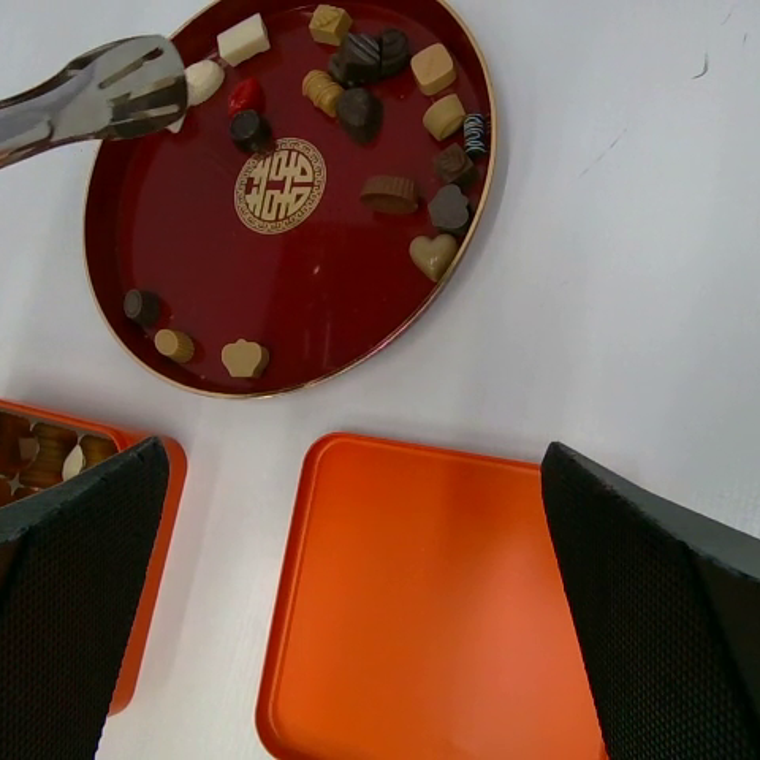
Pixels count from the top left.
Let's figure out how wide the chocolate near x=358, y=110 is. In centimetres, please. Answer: Around 3.2 cm, I'd say.
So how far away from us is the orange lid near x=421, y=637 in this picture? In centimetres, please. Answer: It's about 33.4 cm away.
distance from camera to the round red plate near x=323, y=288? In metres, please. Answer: 0.393 m from the camera.
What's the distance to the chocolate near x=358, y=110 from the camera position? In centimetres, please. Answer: I'd estimate 39.1 cm.
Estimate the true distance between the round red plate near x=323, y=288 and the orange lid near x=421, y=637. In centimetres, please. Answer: Around 21.3 cm, point to point.
